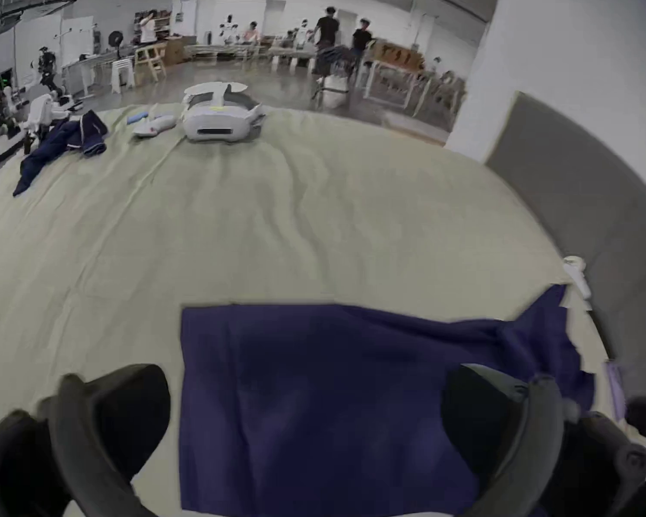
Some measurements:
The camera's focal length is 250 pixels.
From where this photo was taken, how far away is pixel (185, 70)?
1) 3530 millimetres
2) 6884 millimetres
1
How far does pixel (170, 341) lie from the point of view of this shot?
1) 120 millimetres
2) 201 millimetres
2
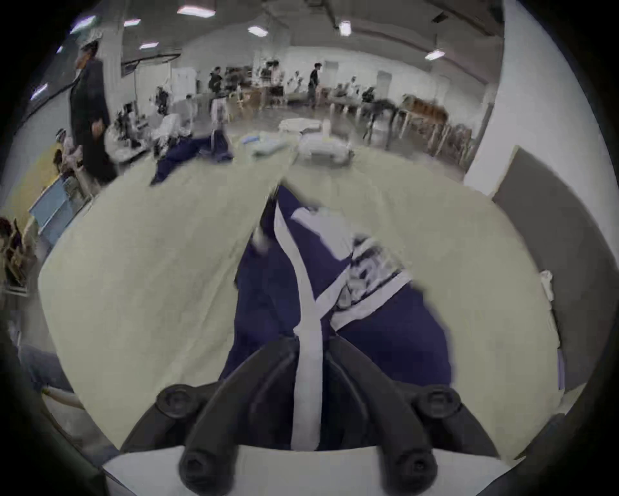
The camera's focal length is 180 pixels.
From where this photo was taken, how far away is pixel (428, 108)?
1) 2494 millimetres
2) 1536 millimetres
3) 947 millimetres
1
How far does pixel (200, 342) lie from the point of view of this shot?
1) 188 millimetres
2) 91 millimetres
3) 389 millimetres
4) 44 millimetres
1
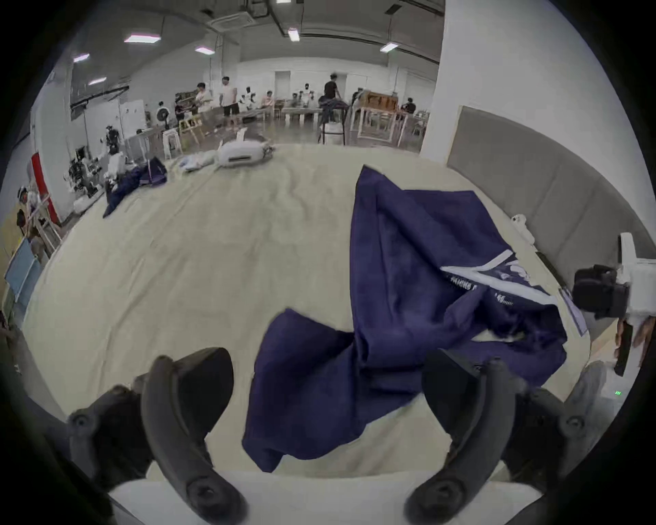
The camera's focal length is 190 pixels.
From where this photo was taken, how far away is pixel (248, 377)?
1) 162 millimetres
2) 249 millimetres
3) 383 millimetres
1
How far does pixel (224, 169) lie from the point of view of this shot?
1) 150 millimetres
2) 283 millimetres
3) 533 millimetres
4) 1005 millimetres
3
